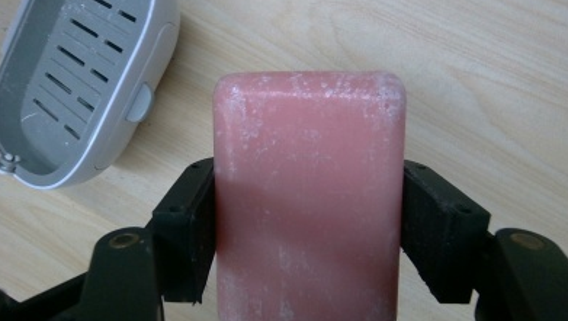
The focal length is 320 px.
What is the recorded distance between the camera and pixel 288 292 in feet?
0.249

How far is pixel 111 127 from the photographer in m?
0.144

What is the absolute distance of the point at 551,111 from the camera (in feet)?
0.545

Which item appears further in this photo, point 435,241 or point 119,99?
point 119,99

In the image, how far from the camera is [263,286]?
0.077 m

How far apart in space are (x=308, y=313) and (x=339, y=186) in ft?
0.104

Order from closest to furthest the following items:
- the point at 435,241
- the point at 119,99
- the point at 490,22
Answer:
1. the point at 435,241
2. the point at 119,99
3. the point at 490,22

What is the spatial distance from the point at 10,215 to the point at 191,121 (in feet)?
0.474

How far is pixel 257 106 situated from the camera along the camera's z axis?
74 mm

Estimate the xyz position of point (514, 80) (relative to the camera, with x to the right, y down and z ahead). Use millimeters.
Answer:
(122, -42, 167)

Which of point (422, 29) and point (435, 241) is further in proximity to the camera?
point (422, 29)

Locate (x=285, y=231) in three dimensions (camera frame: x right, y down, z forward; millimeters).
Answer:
(0, 17, 75)

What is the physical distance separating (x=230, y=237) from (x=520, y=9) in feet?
0.618

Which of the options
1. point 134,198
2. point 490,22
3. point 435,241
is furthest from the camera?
point 134,198

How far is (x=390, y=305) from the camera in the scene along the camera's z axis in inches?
3.03

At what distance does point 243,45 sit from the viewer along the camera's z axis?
0.184 m

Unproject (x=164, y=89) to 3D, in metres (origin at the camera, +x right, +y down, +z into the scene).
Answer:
(-0.073, -0.044, 0.191)

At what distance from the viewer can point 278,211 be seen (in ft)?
0.245

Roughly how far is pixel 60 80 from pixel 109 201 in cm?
7.7

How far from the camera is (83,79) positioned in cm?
16.2

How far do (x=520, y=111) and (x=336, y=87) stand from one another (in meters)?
0.148

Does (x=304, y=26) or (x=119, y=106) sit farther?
(x=304, y=26)

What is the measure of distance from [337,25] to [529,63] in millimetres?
102
